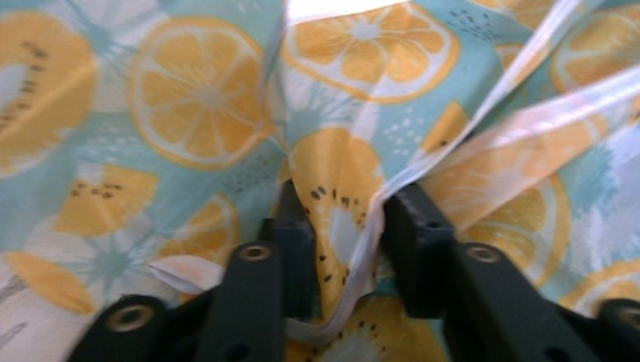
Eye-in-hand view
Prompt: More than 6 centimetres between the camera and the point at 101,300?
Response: Yes

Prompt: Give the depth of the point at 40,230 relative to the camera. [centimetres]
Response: 10.6 centimetres

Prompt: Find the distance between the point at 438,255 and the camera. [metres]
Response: 0.075 metres

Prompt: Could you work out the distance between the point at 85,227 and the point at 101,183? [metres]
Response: 0.019 metres

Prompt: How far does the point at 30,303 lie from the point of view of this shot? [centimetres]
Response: 10.2 centimetres

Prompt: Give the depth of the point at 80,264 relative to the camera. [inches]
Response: 3.6 inches

